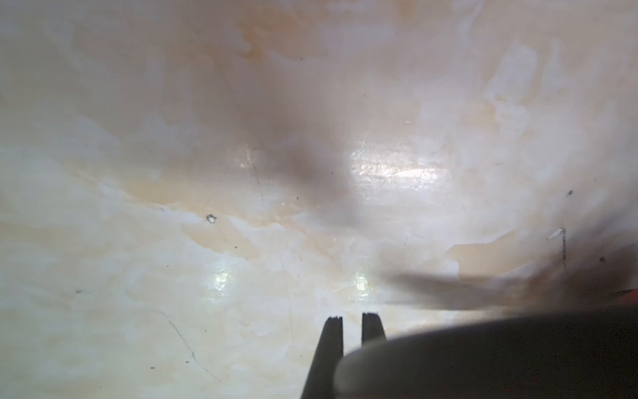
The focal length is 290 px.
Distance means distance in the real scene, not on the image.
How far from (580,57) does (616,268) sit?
0.117 meters

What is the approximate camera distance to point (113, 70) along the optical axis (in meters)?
0.081

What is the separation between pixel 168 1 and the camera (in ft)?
0.234

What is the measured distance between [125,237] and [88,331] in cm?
6.1

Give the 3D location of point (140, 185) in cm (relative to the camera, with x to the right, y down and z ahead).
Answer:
(-5.8, -0.5, 10.2)

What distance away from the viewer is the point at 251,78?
8.2 centimetres

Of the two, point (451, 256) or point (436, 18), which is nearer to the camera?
point (436, 18)

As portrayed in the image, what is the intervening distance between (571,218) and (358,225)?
0.092 metres

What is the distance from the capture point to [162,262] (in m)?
0.124

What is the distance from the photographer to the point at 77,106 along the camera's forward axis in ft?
0.285

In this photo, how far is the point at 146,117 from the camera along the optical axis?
89 millimetres

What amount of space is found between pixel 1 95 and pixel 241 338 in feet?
0.407

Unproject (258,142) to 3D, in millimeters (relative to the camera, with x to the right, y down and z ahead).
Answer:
(-18, -17, 94)

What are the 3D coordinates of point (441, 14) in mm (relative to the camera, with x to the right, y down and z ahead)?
(33, -47, 72)

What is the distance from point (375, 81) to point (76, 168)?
0.096 meters

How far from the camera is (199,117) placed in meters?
0.089

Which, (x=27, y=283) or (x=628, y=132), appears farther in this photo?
(x=27, y=283)

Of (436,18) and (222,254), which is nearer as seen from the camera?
(436,18)

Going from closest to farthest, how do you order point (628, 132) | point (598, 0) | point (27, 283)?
1. point (598, 0)
2. point (628, 132)
3. point (27, 283)

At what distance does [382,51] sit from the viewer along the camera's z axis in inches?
3.05

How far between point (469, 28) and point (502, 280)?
0.115m

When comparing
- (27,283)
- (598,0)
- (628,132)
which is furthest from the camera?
(27,283)

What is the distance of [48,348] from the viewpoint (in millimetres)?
154
